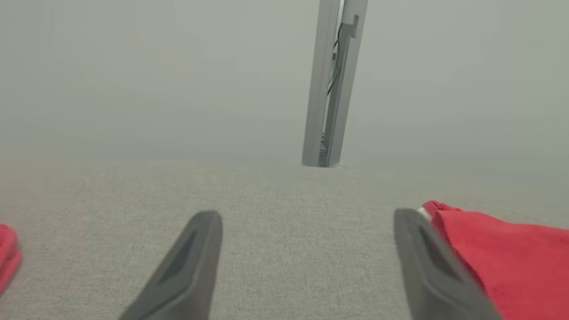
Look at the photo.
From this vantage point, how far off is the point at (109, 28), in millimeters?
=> About 680 millimeters
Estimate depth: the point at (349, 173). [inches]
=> About 18.3 inches
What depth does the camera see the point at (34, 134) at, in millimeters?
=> About 743 millimeters
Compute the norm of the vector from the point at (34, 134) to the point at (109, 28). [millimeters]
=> About 225 millimeters
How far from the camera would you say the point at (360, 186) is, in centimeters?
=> About 43.6 centimeters
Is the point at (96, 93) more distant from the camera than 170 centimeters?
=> No
